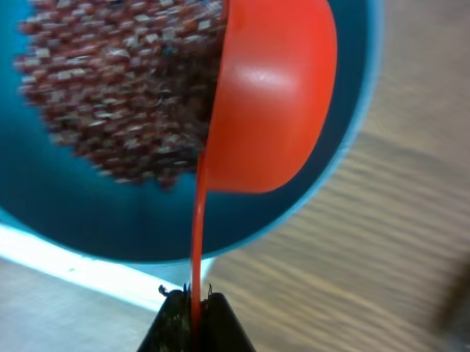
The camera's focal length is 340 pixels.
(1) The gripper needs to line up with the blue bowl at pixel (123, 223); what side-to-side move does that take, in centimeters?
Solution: left: 3.8 cm
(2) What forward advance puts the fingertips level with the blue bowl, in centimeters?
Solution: 6.1 cm
